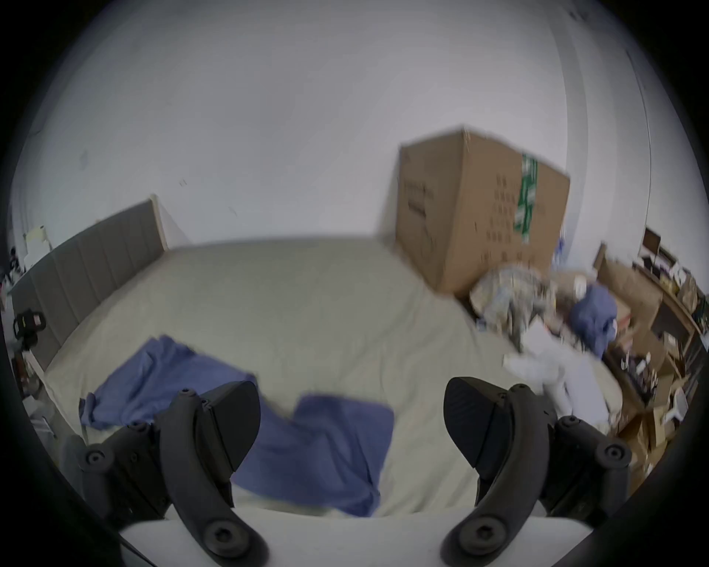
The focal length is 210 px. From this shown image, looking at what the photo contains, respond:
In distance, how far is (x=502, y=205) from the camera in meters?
0.50

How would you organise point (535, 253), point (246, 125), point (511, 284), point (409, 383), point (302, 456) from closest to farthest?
1. point (302, 456)
2. point (409, 383)
3. point (511, 284)
4. point (535, 253)
5. point (246, 125)

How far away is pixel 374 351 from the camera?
0.46m

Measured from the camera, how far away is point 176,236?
100.1 centimetres

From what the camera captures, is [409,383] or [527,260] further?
[527,260]

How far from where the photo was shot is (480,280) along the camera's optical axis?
603 mm

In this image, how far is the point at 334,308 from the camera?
591 mm

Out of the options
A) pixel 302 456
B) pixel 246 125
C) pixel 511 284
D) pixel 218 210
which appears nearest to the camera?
pixel 302 456

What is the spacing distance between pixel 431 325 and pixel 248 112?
4.080ft

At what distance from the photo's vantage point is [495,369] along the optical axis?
39.9 centimetres

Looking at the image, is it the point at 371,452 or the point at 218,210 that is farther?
the point at 218,210

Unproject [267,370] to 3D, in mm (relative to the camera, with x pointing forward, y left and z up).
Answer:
(388, 180, -179)

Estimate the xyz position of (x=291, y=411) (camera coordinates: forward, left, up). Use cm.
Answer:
(31.6, 11.0, -22.4)

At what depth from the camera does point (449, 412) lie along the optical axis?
9.2 cm

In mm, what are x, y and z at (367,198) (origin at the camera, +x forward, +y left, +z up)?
(1042, -70, 448)

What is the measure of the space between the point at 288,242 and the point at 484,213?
0.92 meters

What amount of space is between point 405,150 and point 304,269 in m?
0.70

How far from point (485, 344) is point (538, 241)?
1.521ft

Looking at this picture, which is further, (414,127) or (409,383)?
(414,127)

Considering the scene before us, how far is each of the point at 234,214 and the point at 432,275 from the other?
3.440 feet

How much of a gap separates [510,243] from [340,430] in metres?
0.71

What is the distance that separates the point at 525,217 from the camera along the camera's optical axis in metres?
0.52

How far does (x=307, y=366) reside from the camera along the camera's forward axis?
40.9 centimetres
